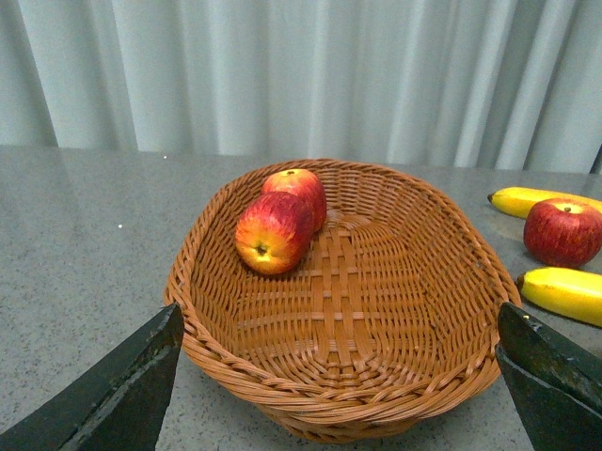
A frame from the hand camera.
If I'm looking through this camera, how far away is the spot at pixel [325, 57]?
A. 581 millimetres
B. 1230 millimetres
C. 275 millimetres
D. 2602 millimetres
A
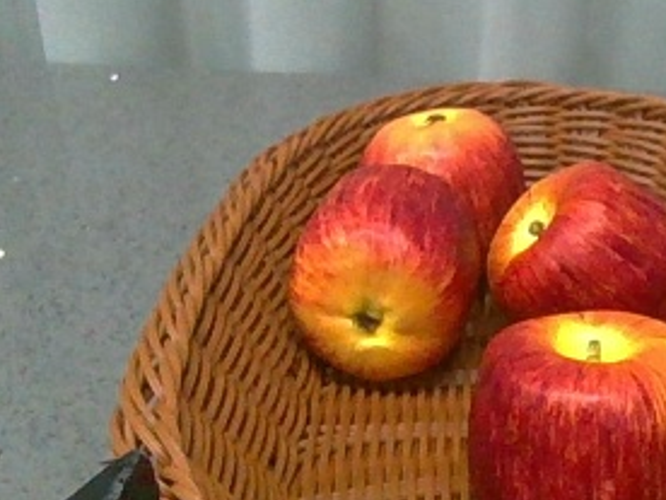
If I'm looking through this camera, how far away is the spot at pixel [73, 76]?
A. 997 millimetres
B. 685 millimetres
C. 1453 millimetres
B
